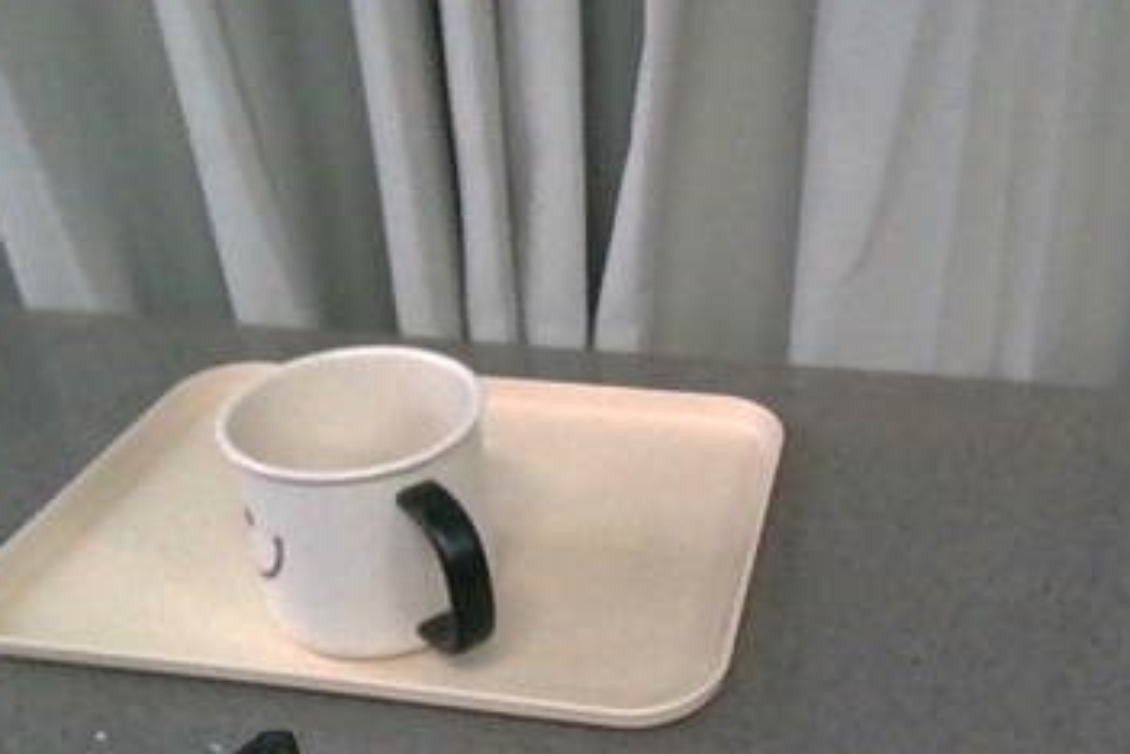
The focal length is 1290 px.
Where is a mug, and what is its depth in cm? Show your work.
Pixel: (349, 443)
Edge pixels: (345, 351), (364, 656)
Span in the image = sqrt((364 - 345)^2 + (656 - 351)^2) = 306 px
Actual span: about 12.0 cm
Depth = focal length * actual span / span in the image = 1290 * 12.0 / 306 = 50.6 cm
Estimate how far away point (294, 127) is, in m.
0.672
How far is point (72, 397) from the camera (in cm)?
65.9
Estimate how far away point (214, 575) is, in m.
0.526
